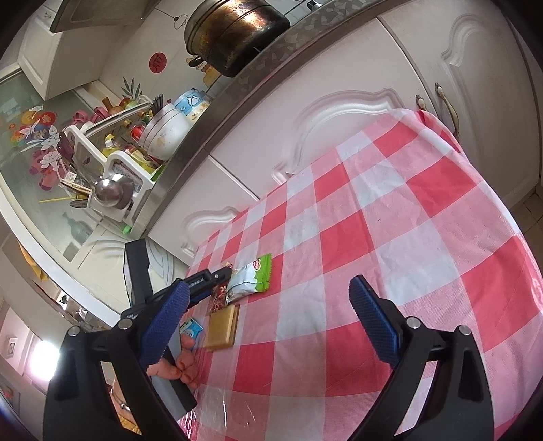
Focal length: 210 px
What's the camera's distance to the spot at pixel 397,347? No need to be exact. approx. 6 cm
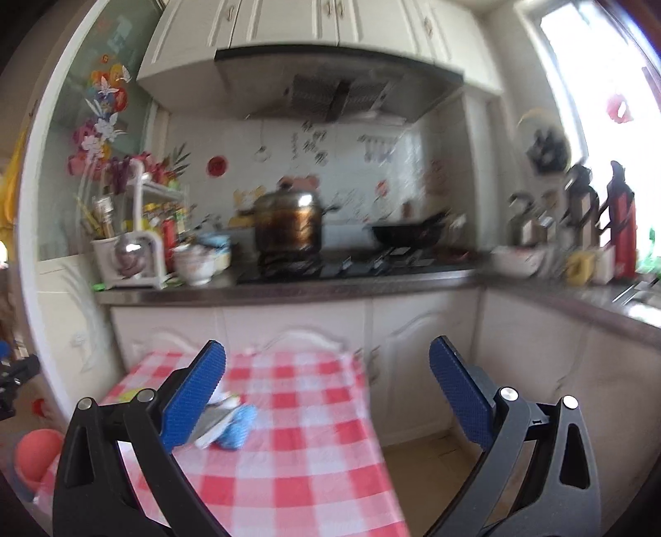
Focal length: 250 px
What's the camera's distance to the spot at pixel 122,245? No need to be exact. approx. 50 cm
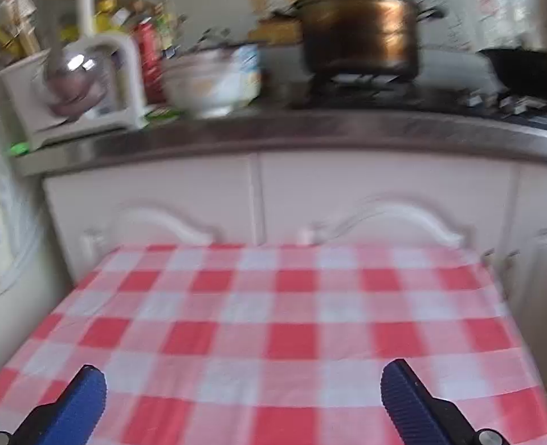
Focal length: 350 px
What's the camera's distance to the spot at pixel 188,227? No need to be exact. approx. 55 cm
